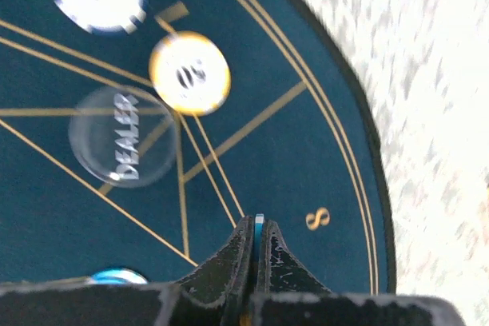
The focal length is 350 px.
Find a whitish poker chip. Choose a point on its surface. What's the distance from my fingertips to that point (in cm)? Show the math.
Where the fingertips would meet: at (261, 227), depth ≈ 14.9 cm
Whitish poker chip: at (188, 62), depth ≈ 18.1 cm
Ahead = object depth − fingertip depth = 18.1 − 14.9 = 3.2 cm
Right of the fingertips ≈ -4.0 cm
Down from the fingertips ≈ -8.3 cm
Distance = √(ahead² + right² + down²) = √(3.2² + (-4.0)² + (-8.3)²) = 9.8 cm
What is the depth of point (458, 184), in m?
0.27
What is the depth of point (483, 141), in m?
0.27
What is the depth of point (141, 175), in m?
0.18
